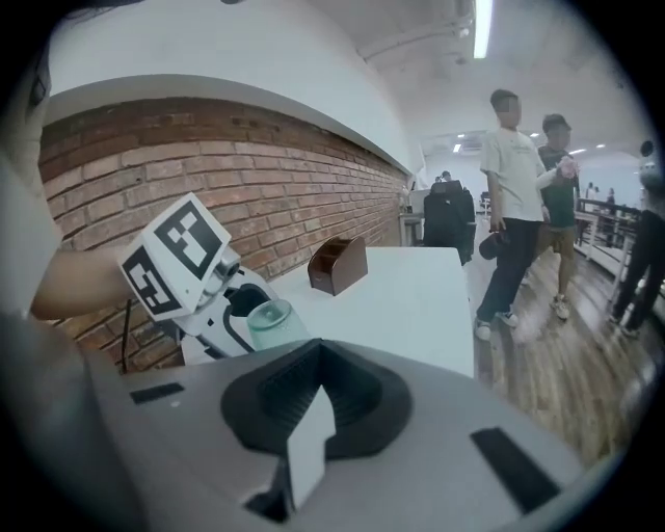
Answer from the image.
### Compute the depth of pixel (360, 273) in camera coordinates. Answer in inches. Number only.
17.7

### I need the actual distance from pixel (337, 245) to pixel (360, 273), not the on-screen one. Answer in inches. Number only.
4.1

### How far away does pixel (308, 249) sit from the point where this was shot? Answer in inches. Number only.
28.3

### Does pixel (337, 245) fall at a range of less than 40 inches from the camera?
yes

### What's the straight distance from pixel (308, 249) over to pixel (383, 191)? Answer in inches. Number only.
48.5

